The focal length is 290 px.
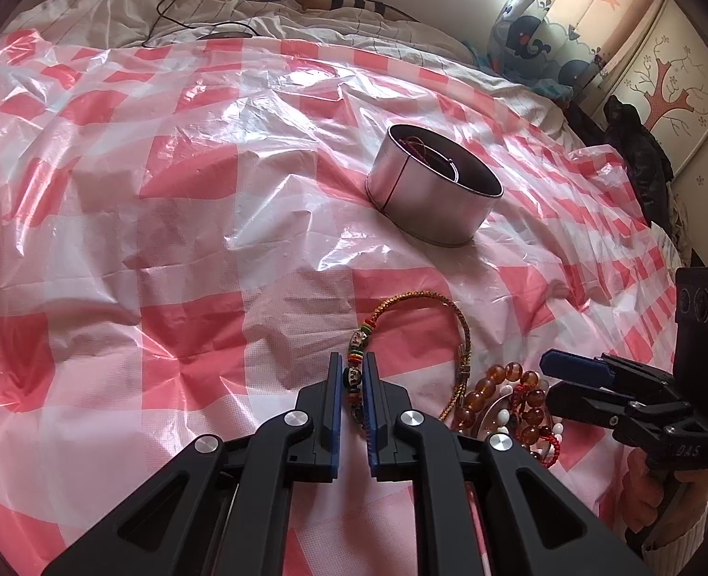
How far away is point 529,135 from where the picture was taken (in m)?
0.511

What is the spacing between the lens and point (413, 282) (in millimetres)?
158

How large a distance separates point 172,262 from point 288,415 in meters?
0.096

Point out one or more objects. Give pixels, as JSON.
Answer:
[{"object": "gold braided bracelet", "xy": [449, 307]}]

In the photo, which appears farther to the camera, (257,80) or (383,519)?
(257,80)

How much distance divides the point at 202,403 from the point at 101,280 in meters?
0.078

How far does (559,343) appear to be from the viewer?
0.614 feet

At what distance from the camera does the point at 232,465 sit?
0.209 ft

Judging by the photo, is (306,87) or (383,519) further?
(306,87)

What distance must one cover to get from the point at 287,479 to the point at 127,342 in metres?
0.101

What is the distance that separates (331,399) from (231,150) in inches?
6.02

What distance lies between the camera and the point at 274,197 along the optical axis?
6.03 inches

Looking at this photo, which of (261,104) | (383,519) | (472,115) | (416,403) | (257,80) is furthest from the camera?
(472,115)

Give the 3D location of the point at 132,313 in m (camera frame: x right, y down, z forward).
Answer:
(-0.106, 0.012, 0.109)

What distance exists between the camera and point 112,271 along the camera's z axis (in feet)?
0.343

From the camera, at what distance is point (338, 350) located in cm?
12.9

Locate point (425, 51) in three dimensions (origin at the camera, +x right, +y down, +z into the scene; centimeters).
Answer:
(20.2, -65.0, 58.5)

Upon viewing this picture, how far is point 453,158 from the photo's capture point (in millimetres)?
228
